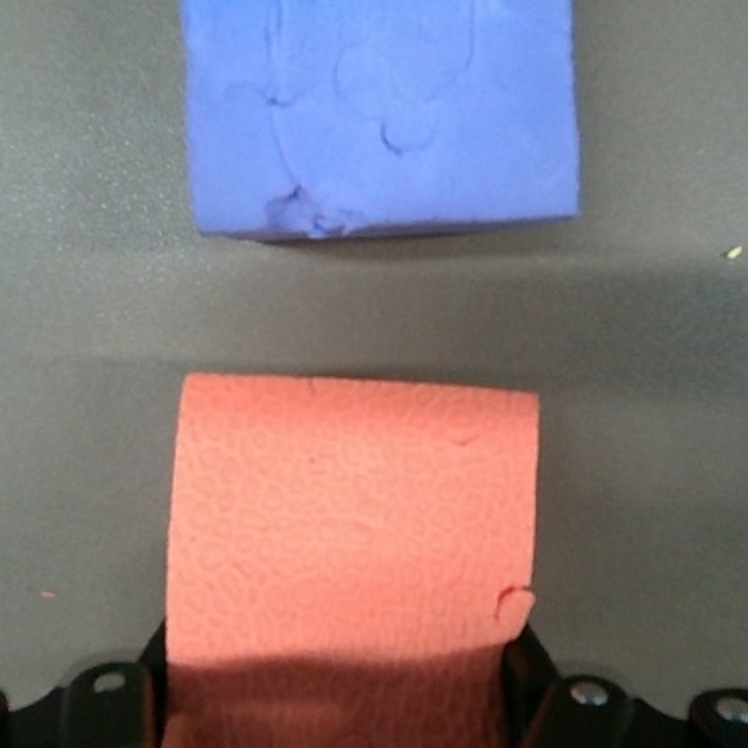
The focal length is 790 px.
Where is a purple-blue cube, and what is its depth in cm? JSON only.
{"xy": [375, 47], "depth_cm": 12.5}
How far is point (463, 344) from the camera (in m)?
0.185
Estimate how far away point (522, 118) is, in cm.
12.6
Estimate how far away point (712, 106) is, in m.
0.180
